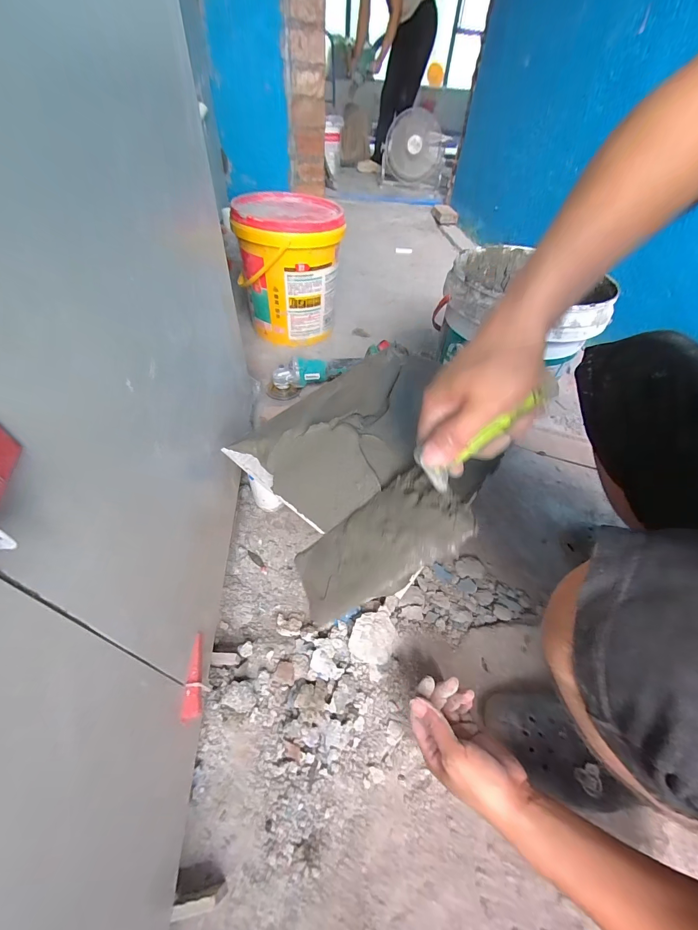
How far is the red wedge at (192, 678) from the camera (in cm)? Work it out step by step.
Opposite edges: (197, 634), (190, 721)
Real size ≈ 9.8 cm
Size in the image = √((197 − 190)² + (721 − 634)²) = 87 px
Focal length ≈ 340 px
Distance = focal length × real size / size in the image = 340 × 9.8 / 87 = 38.3 cm
